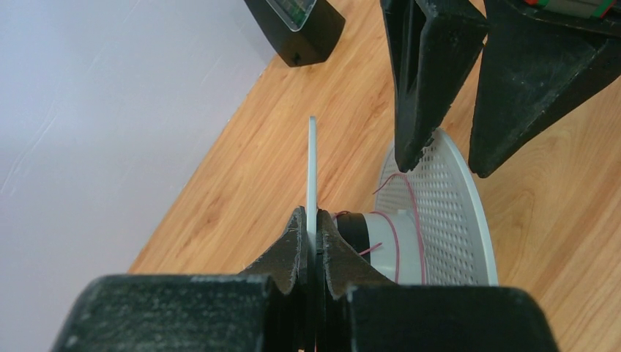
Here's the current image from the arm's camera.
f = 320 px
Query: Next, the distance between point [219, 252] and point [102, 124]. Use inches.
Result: 11.8 inches.
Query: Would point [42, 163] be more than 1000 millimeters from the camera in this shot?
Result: No.
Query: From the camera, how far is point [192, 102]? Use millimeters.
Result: 595 millimeters.
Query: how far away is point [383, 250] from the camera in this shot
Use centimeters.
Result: 17.3 centimeters.
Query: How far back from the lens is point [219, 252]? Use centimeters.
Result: 46.8 centimeters.
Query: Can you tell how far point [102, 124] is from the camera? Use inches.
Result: 20.7 inches.
